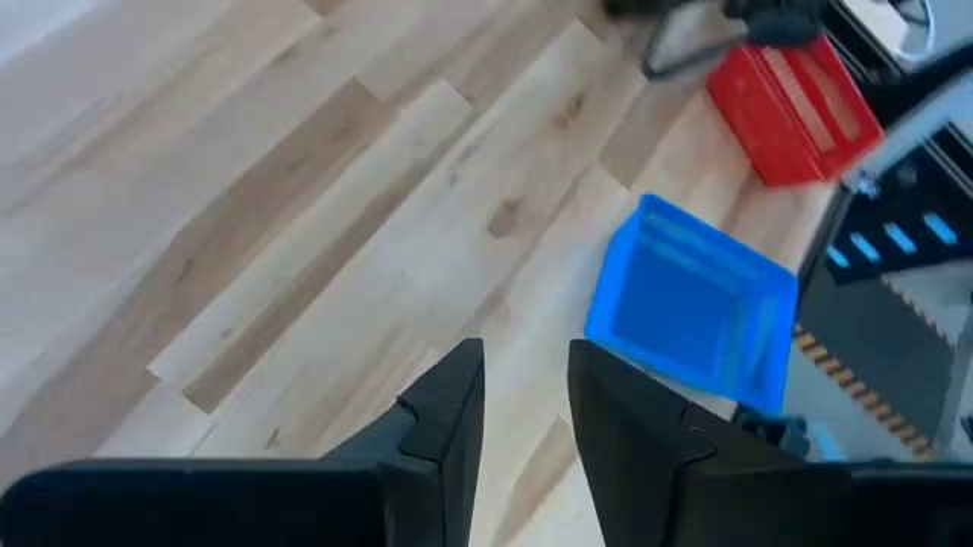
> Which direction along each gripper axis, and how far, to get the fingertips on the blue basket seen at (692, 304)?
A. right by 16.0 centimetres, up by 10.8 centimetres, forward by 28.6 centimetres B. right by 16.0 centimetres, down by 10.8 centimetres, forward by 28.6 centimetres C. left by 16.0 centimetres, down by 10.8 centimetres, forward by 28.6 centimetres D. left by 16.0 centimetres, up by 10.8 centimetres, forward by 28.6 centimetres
B
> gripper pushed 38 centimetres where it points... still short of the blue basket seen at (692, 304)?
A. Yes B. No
B
